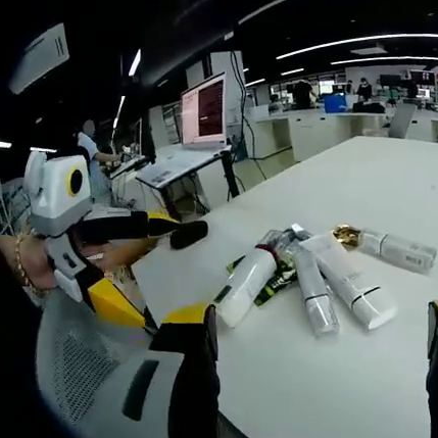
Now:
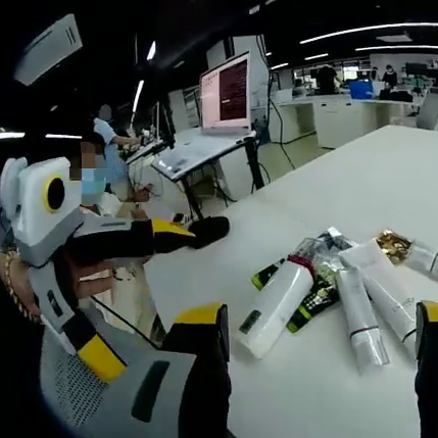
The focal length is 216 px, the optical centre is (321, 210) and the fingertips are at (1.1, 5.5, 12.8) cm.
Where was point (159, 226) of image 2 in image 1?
[153, 214]
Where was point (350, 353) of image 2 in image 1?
[307, 320]
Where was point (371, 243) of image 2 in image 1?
[328, 234]
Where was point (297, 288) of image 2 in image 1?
[263, 269]
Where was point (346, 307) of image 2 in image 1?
[301, 281]
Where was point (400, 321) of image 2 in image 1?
[348, 291]
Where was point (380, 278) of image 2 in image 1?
[333, 260]
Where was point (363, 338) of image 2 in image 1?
[313, 304]
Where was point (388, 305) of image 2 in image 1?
[337, 279]
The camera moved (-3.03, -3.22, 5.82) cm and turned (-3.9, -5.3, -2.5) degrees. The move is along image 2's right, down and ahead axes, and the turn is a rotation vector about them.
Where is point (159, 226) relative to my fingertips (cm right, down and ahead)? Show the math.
In image 1: (153, 214)
Lens distortion: too large to triangulate
Estimated depth ≈ 17.2 cm
Right of the camera ≈ -16.3 cm
Down from the camera ≈ 1.5 cm
From the fingertips = (right, down, depth) − fingertips = (-16.3, 1.5, 17.2) − (1.1, 5.5, 12.8) = (-17.4, -4.0, 4.4) cm
Would the fingertips close on that exact spot? no
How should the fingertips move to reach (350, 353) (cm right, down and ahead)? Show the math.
In image 1: (307, 320)
Lens distortion: too large to triangulate
Estimated depth ≈ 19.1 cm
Right of the camera ≈ 3.1 cm
Down from the camera ≈ 15.2 cm
From the fingertips = (right, down, depth) − fingertips = (3.1, 15.2, 19.1) − (1.1, 5.5, 12.8) = (2.0, 9.7, 6.3) cm
Would the fingertips close on that exact spot? no
